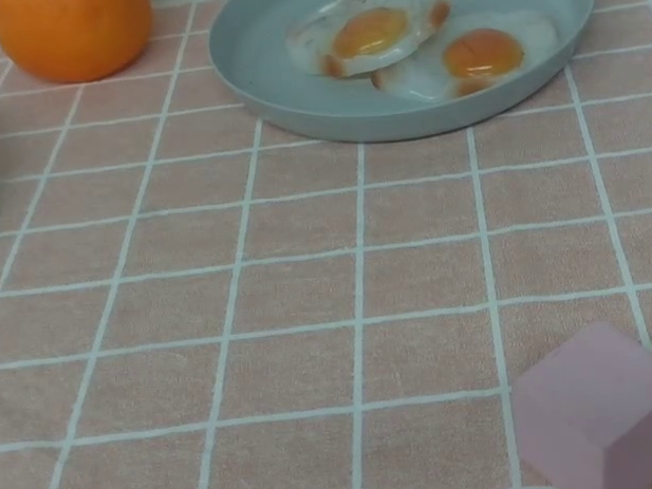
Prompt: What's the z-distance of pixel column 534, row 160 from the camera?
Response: Somewhere near 390 millimetres.

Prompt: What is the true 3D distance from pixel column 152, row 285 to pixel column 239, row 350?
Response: Roughly 56 millimetres in a straight line.

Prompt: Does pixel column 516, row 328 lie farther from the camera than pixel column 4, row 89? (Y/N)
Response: N.

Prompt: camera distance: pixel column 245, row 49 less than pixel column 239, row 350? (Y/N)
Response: N.

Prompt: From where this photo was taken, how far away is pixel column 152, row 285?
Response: 376 millimetres.

